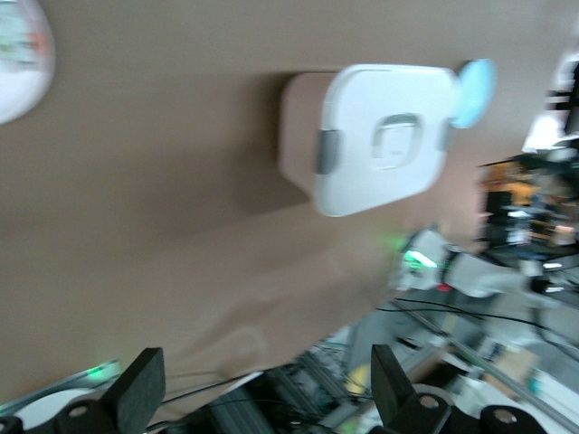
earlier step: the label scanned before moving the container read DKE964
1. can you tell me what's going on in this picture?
a tilted, slightly blurry view from a gripper shows a container with a white lid and grey clips on a brownish surface, with a white robot arm with a green light and a cluttered work area in the background.
2. Is it the surface at [442, 130] or the surface at [24, 162] that's closer to the camera? Return JSON.
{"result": "surface at [24, 162]"}
3. dist the surface at [442, 130] to the box @ [384, 136] (meters)? Roughly is fine. Return JSON.
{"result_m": 0.17}
4. Which of the two, the surface at [109, 136] or the box @ [384, 136], is further from the camera? Return JSON.
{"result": "box @ [384, 136]"}
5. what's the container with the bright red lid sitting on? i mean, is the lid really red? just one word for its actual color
white
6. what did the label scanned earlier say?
it read DKE964
